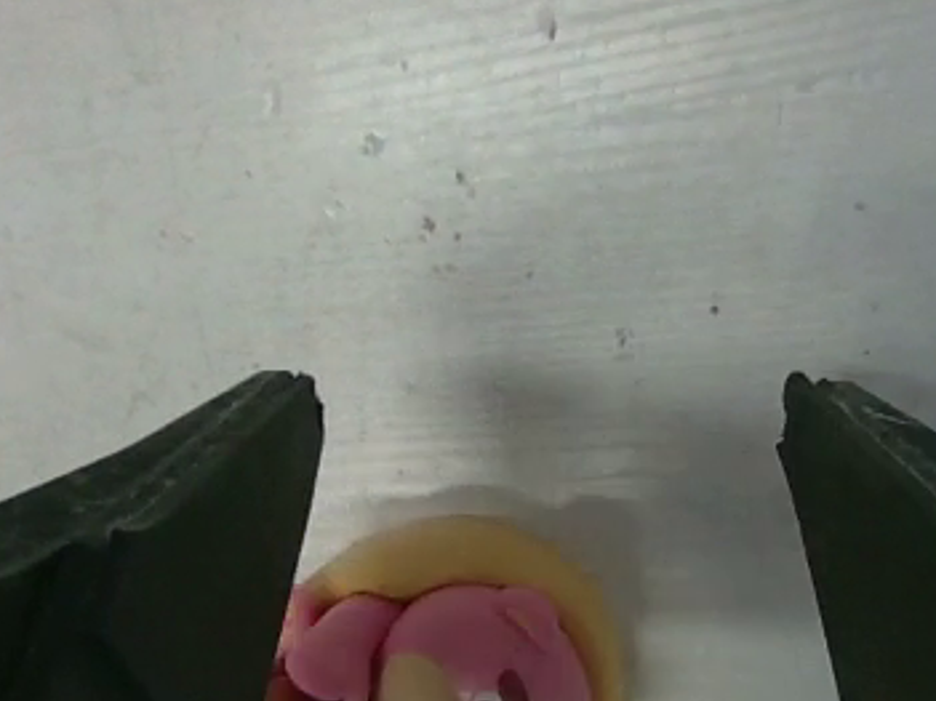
1. Camera-to-pink bear at [473, 675] range?
0.144 m.
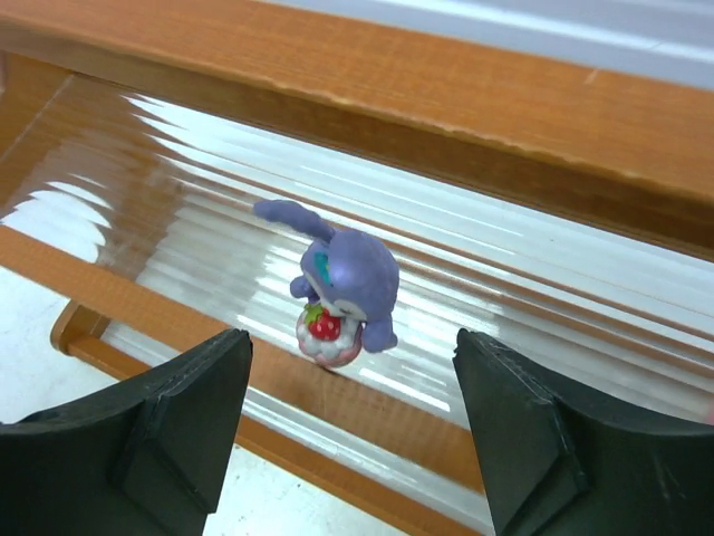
2. Camera-to-purple bunny at [350, 270] range?
0.145 m.
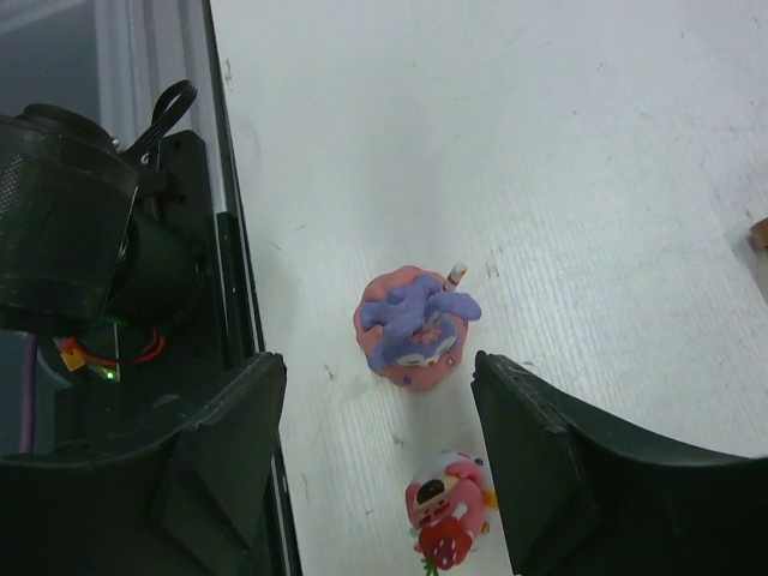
3. Camera-to-pink figurine at [412, 315] range?
0.208 m.
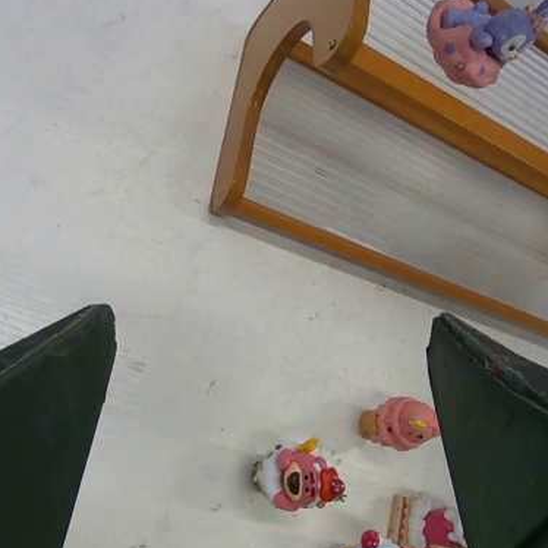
4. Camera-to-purple bunny at [504, 34] range?
0.341 m.
